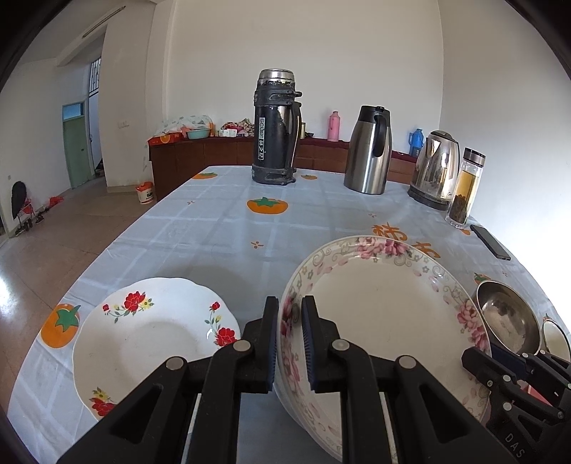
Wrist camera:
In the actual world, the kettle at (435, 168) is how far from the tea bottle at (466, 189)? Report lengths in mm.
about 149 mm
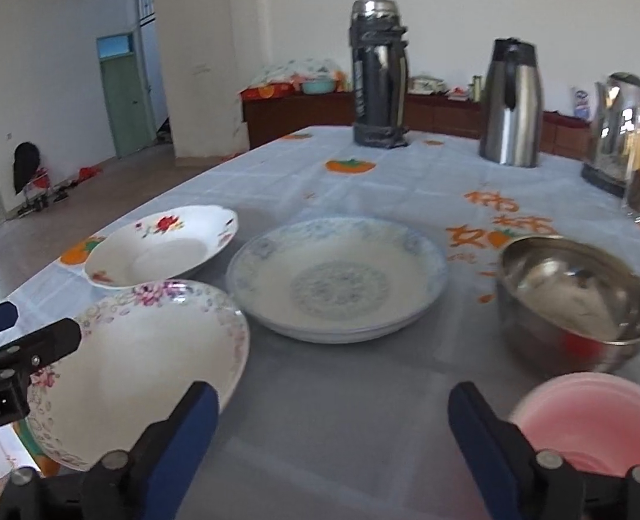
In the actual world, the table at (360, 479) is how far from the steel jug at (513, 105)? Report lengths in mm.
about 633 mm
